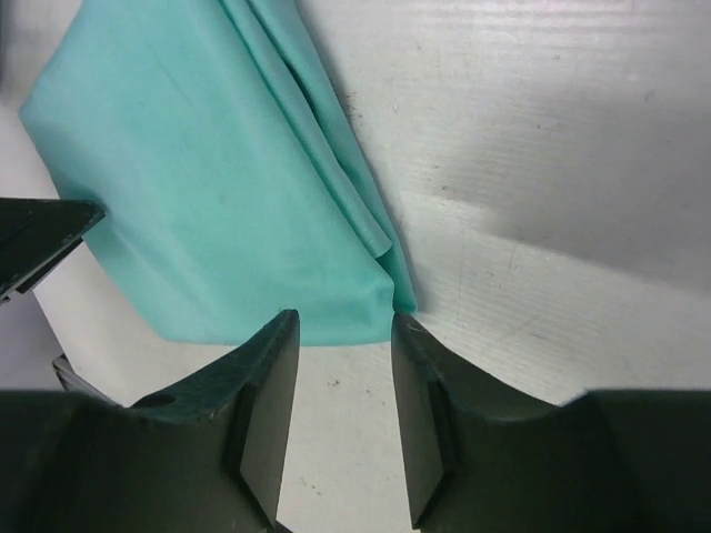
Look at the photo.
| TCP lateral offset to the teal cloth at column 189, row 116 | 2.9 inches to the left. |
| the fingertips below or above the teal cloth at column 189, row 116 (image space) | Below. |
